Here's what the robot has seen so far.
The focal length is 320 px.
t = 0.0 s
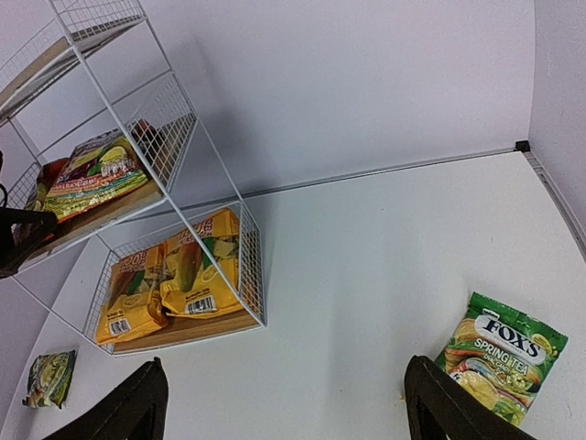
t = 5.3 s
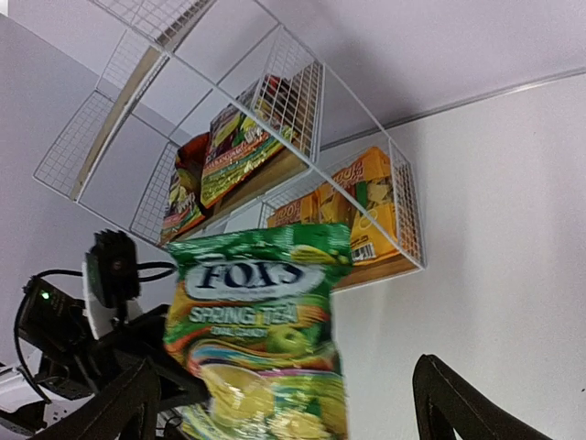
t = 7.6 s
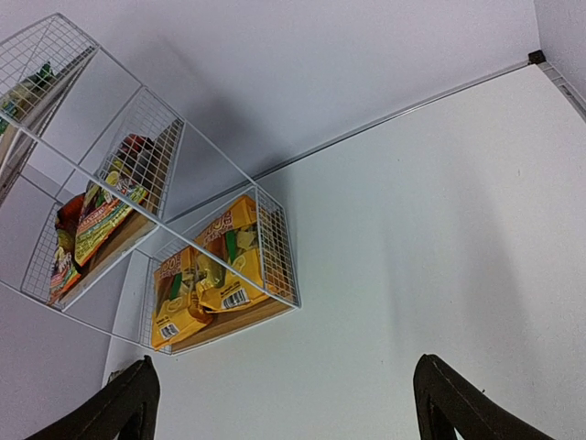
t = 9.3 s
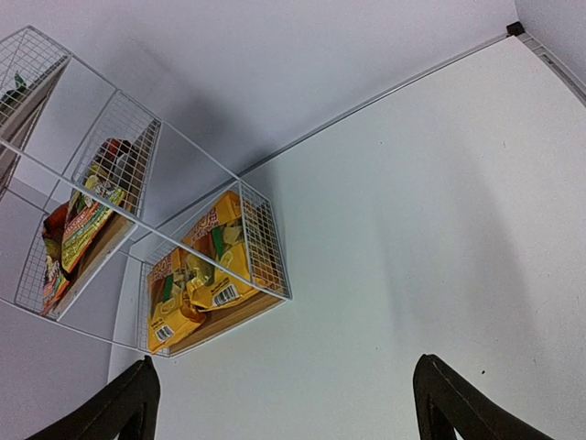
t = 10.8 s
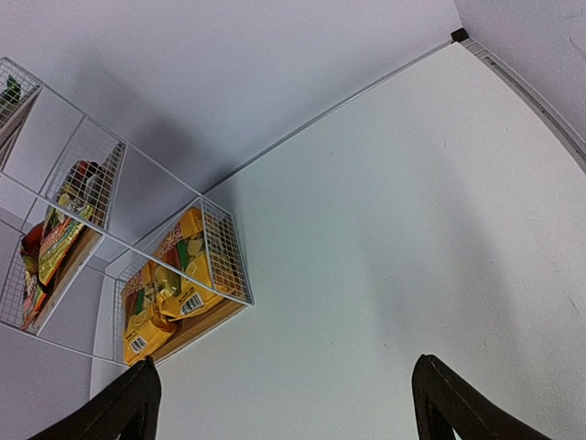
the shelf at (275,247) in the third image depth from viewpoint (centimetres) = 48
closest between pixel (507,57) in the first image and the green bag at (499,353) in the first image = green bag at (499,353) in the first image
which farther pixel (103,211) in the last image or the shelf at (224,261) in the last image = shelf at (224,261) in the last image
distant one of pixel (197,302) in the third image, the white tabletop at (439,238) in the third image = pixel (197,302) in the third image
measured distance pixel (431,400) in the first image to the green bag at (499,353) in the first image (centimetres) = 29
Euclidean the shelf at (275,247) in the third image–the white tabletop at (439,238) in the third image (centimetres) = 24
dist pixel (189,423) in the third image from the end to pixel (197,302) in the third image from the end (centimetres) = 22
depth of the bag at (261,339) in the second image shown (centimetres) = 16
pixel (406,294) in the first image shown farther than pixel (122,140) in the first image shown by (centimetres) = 10
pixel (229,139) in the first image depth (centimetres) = 61
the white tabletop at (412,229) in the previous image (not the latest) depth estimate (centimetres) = 37
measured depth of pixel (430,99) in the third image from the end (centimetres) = 50
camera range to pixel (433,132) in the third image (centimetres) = 45
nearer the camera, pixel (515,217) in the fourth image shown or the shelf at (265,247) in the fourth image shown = pixel (515,217) in the fourth image shown
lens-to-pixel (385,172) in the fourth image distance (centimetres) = 43
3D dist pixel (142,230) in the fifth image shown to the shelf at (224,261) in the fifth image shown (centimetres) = 48
